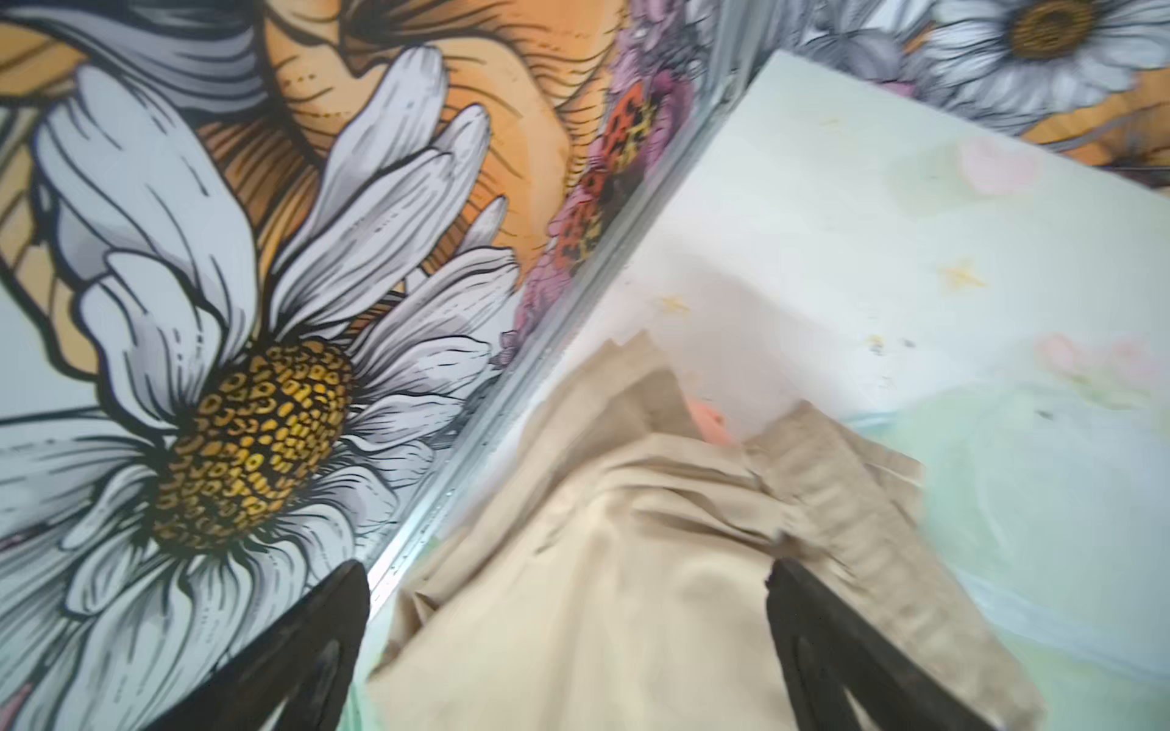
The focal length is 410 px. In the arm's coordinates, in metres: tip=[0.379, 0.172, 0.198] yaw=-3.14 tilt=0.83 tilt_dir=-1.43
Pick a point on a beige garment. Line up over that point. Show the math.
Beige garment: pixel (582, 615)
Going straight down, the gripper lands at: (599, 553)
Error right in the image ≈ -0.009 m
Error up in the image ≈ -0.026 m
Image right, in the arm's axes = (cos(yaw), sin(yaw)) = (cos(-3.14), sin(-3.14)) = (-1.000, -0.002)
Image up, in the arm's axes = (-sin(yaw), cos(yaw)) = (0.002, -1.000)
Move = error right × image right + error up × image up = -0.009 × (-1.000, -0.002) + (-0.026) × (0.002, -1.000) = (0.009, 0.026) m
Goal = tip + move = (0.379, 0.172) + (0.009, 0.026) = (0.388, 0.198) m
Length of the move = √(0.009² + 0.026²) = 0.028 m
Lined up to begin with (within 0.02 m)? 0.028 ≥ 0.02, so no
